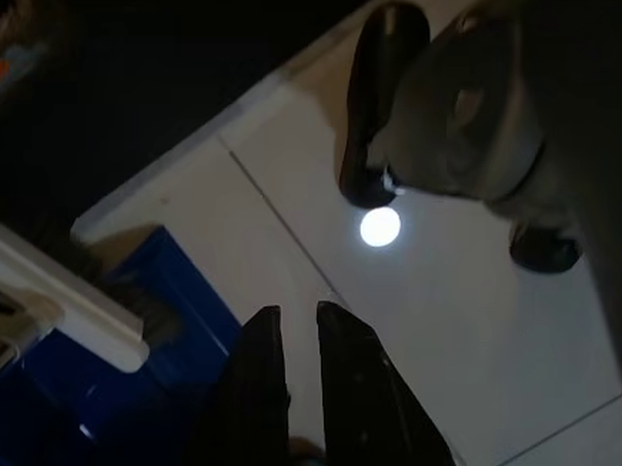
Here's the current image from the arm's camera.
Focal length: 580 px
The point at <318, 46> lies at roughly 58.1 cm from the camera.
The point at <143, 307> lies at roughly 56.9 cm from the camera.
The point at <164, 395> lies at roughly 62.7 cm from the camera.
The point at <253, 106> lies at roughly 59.0 cm from the camera.
The point at <66, 265> lies at roughly 53.1 cm from the camera.
The point at <220, 312> lies at roughly 63.3 cm from the camera.
